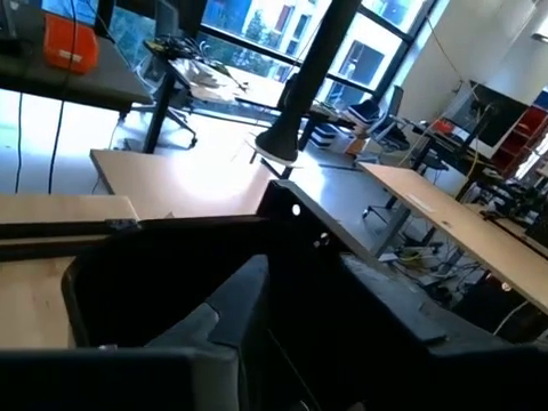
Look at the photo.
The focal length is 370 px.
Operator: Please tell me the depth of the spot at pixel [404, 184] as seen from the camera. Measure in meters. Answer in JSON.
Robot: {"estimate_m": 2.43}
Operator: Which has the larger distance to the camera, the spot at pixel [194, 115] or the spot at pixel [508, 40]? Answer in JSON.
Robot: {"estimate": "spot at pixel [508, 40]"}
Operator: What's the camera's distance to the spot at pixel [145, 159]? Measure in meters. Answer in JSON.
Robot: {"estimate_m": 1.21}
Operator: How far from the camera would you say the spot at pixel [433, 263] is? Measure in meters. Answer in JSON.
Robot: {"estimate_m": 3.19}
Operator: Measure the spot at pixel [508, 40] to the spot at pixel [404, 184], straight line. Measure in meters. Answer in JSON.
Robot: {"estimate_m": 3.18}
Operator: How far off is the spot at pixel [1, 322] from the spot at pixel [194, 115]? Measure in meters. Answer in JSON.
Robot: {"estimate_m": 3.33}
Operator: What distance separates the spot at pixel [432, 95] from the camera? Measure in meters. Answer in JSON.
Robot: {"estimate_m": 4.52}
